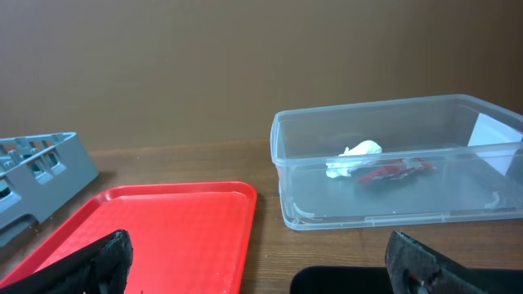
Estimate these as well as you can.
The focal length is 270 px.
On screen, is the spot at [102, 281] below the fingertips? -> Yes.
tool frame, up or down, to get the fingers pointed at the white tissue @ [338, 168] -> It's down in the gripper's frame.
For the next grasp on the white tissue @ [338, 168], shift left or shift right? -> I'm going with right.
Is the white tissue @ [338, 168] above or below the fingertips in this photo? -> The white tissue @ [338, 168] appears above the fingertips in the photo.
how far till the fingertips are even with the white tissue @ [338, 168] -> About 7.8 in, forward only.
